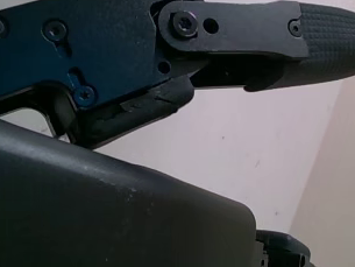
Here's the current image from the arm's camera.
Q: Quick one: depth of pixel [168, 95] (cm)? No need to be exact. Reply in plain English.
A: From the viewpoint of this photo, pixel [168, 95] is 9 centimeters away.
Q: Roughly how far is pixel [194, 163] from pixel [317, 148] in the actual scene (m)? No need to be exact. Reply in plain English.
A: Taking depth into account, pixel [194, 163] and pixel [317, 148] are 0.32 meters apart.
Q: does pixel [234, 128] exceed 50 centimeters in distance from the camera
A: Nope
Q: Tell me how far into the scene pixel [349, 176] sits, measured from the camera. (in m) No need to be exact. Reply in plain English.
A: Pixel [349, 176] is at a depth of 0.62 meters.
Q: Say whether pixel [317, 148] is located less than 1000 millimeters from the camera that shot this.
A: Yep
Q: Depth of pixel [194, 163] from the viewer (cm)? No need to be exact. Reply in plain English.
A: The depth of pixel [194, 163] is 38 centimeters.
